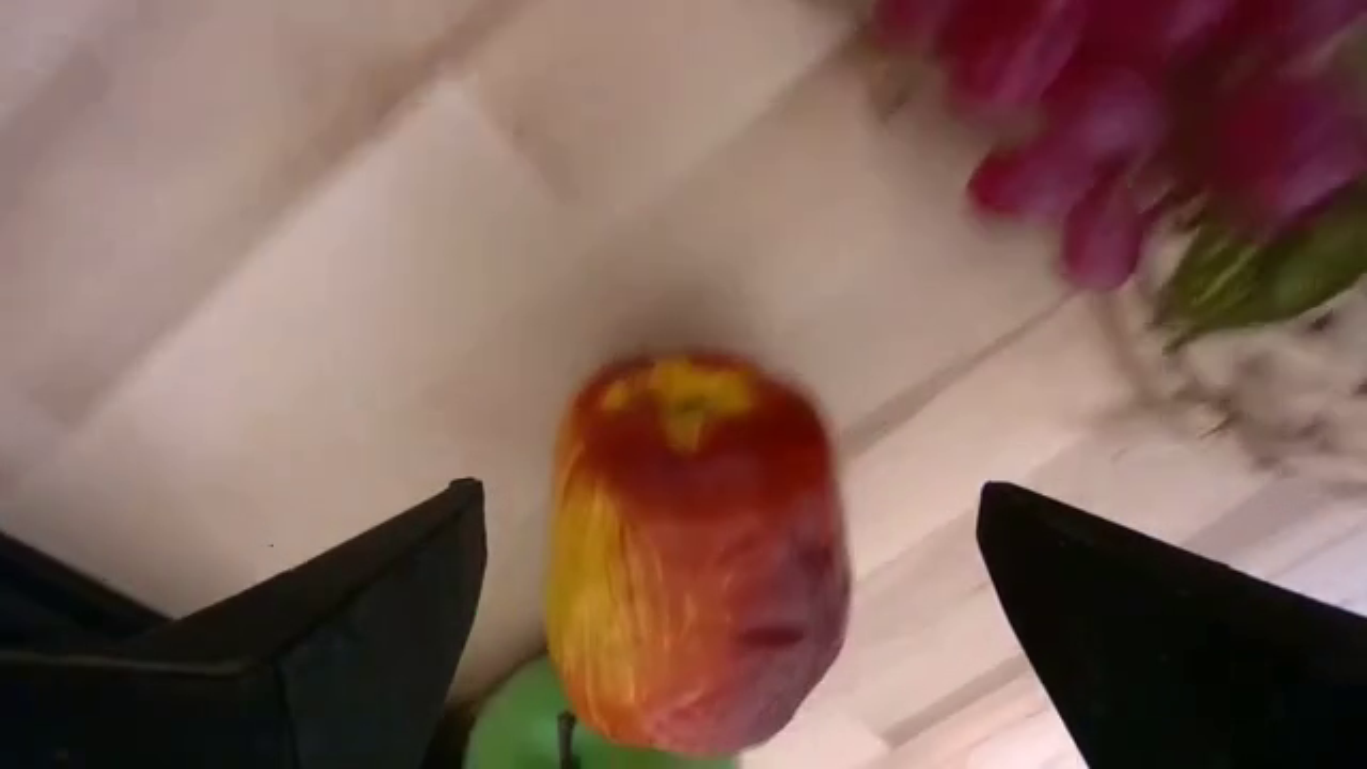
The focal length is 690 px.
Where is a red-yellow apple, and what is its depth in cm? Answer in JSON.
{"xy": [697, 552], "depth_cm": 12.7}
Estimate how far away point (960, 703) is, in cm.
26.8
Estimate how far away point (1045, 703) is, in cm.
27.6
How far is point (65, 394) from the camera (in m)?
0.160
